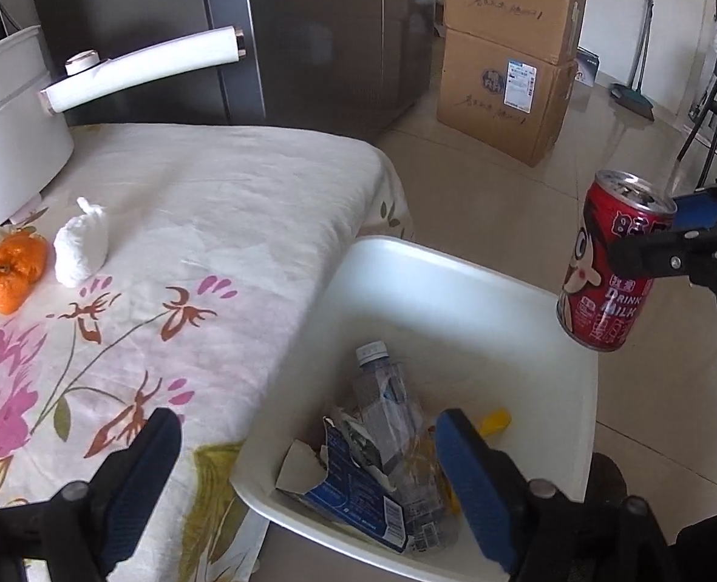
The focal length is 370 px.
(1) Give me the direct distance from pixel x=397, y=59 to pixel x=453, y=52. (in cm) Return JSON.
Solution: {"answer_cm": 19.2}
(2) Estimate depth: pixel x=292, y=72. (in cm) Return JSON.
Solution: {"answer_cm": 45.3}
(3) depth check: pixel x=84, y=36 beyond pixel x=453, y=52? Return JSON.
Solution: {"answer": false}
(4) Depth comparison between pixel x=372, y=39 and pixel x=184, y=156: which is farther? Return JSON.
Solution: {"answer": "pixel x=372, y=39"}
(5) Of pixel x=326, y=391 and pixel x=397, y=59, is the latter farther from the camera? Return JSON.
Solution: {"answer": true}
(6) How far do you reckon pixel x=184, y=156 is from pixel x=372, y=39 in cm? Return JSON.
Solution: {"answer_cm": 53.7}
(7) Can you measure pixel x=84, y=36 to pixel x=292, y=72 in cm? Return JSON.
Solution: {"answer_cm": 43.7}
